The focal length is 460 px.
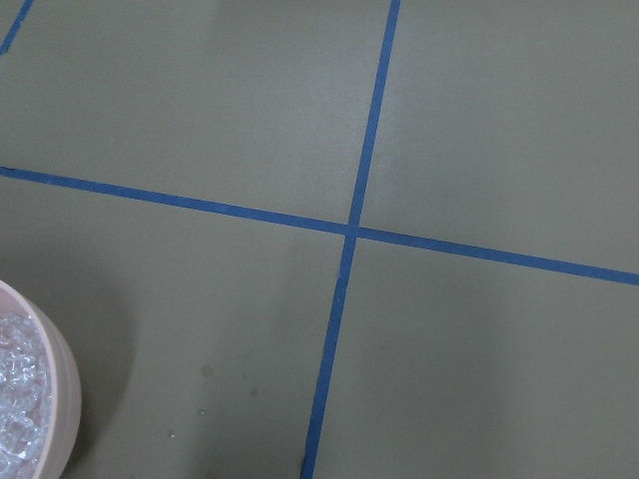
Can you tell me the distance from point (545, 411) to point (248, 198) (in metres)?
0.31

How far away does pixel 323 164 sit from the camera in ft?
1.43

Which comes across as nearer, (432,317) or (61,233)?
(432,317)

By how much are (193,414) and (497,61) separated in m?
0.44

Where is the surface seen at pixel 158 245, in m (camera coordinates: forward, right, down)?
(0.414, -0.146, 0.007)

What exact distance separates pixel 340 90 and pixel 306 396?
29.2 centimetres

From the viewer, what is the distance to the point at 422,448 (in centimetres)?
35.5

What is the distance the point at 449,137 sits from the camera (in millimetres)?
442

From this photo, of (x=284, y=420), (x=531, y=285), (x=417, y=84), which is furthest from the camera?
(x=417, y=84)

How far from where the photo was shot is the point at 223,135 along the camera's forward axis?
1.474 ft

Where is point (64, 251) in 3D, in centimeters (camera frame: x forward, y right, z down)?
(41.4, -23.0, 1.3)

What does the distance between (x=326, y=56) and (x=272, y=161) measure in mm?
132

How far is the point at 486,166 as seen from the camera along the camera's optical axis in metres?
0.43

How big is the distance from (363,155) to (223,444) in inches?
10.95

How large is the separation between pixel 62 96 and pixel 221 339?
0.30 m

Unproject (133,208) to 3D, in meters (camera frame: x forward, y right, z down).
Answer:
(0.427, -0.173, -0.028)

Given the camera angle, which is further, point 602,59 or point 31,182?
point 602,59

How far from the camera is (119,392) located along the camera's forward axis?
0.37 meters

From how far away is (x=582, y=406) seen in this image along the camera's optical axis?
362 millimetres

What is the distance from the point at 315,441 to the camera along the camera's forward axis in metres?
0.36

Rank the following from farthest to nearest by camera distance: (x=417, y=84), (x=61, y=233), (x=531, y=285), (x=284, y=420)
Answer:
(x=417, y=84) > (x=61, y=233) > (x=531, y=285) > (x=284, y=420)

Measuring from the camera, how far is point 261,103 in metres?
0.46
